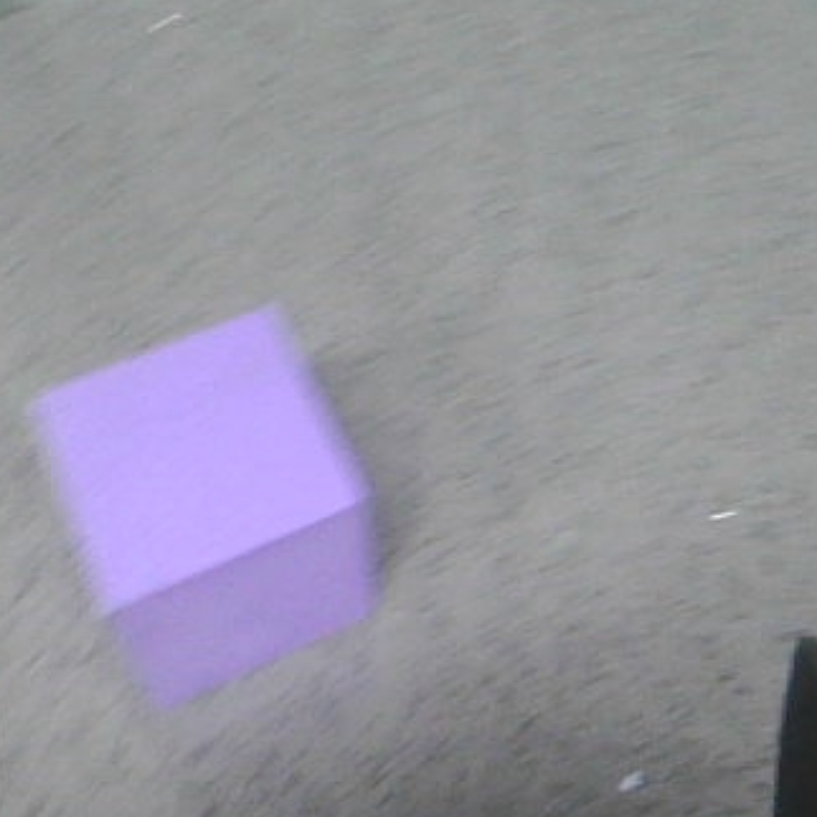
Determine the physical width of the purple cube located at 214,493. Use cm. 6.4 centimeters
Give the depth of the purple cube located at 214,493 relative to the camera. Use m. 0.280 meters
